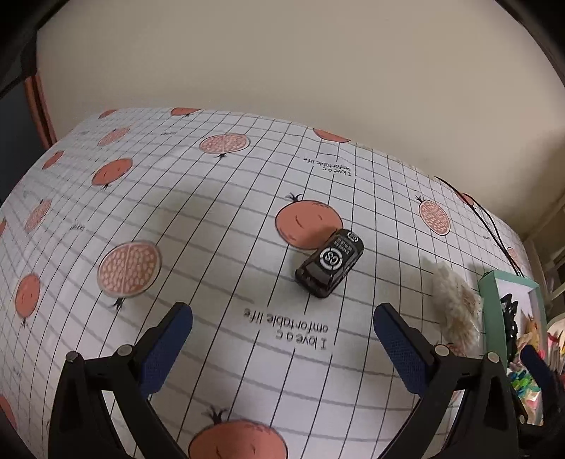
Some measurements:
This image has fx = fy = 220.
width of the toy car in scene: 29 millimeters
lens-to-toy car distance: 153 millimeters
